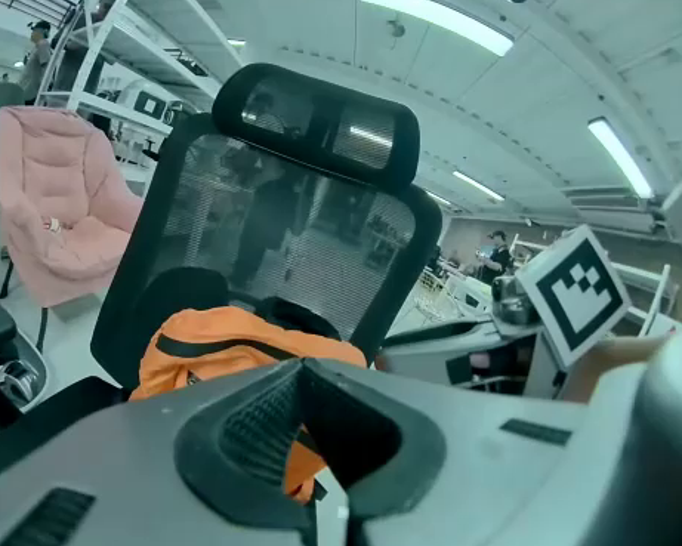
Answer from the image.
Judging from the image, how far is the surface at x=233, y=54 from the surface at x=264, y=216 in centimeters? -> 201
Which is further off, the surface at x=264, y=216 or the surface at x=179, y=302? -> surface at x=264, y=216
If you measured from the camera, would the surface at x=99, y=355 or the surface at x=233, y=54 be closer? -> surface at x=99, y=355
How far back is the surface at x=295, y=83 relative to the surface at x=250, y=342, as seen by the camera in centimeters? -> 12
the depth at the surface at x=302, y=175 in centimeters? -> 36
